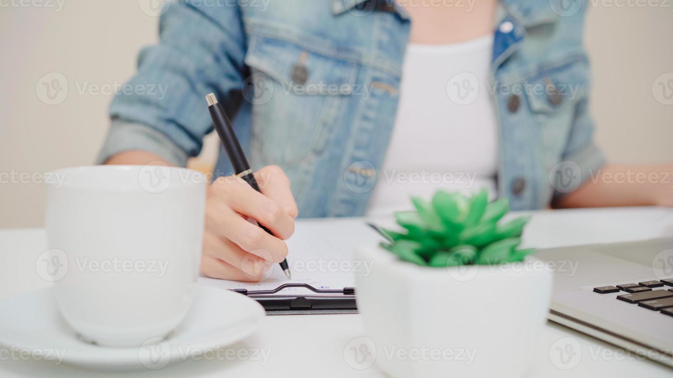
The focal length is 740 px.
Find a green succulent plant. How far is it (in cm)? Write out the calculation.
Location: (458, 232)
Endpoints: (382, 232), (522, 232)
Size in pixels = 522 - 382 = 140 px
Real size ≈ 6.2 cm
Depth = focal length × real size / size in pixels = 740 × 6.2 / 140 = 32.8 cm
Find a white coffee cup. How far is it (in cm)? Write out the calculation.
Location: (124, 248)
Endpoints: (112, 345), (135, 166)
Size in pixels = √((135 - 112)² + (345 - 166)²) = 180 px
Real size ≈ 8.3 cm
Depth = focal length × real size / size in pixels = 740 × 8.3 / 180 = 34.1 cm
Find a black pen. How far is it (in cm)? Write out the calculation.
Location: (235, 152)
Endpoints: (210, 93), (291, 279)
Size in pixels = √((291 - 210)² + (279 - 93)²) = 203 px
Real size ≈ 12.6 cm
Depth = focal length × real size / size in pixels = 740 × 12.6 / 203 = 45.9 cm
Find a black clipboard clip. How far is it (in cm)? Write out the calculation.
Location: (304, 302)
Endpoints: (231, 290), (354, 302)
Size in pixels = √((354 - 231)² + (302 - 290)²) = 124 px
Real size ≈ 7.1 cm
Depth = focal length × real size / size in pixels = 740 × 7.1 / 124 = 42.4 cm
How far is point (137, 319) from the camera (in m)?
0.34
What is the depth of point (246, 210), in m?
0.45
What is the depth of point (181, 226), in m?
0.35
